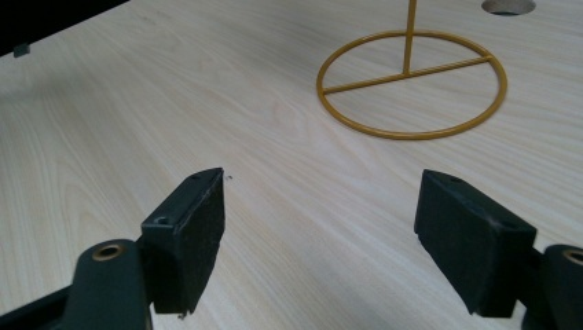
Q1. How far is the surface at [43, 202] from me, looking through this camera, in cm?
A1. Roughly 25.1 cm from the viewpoint.

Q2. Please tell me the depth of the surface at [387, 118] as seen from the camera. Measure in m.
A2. I'd estimate 0.244 m.

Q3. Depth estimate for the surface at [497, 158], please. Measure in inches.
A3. The depth is 7.9 in.

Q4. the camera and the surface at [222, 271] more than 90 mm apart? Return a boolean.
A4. True

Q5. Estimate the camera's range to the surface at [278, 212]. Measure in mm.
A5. About 205 mm from the camera.

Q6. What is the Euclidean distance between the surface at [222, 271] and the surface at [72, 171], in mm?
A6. 189 mm or so.

